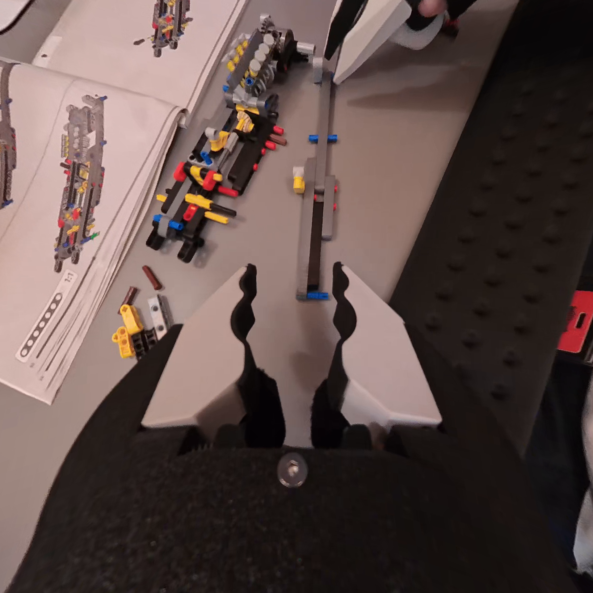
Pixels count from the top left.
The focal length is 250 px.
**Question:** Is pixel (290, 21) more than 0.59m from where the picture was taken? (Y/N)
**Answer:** N

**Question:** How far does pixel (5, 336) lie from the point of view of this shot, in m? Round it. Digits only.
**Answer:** 0.20

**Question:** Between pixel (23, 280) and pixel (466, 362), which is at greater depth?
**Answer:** pixel (23, 280)

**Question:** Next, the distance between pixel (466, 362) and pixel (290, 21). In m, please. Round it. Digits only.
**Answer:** 0.34

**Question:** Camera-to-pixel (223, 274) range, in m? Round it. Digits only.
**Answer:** 0.20

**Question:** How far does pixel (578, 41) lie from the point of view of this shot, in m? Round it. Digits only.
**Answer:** 0.19

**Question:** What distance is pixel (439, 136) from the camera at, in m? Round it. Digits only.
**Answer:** 0.21

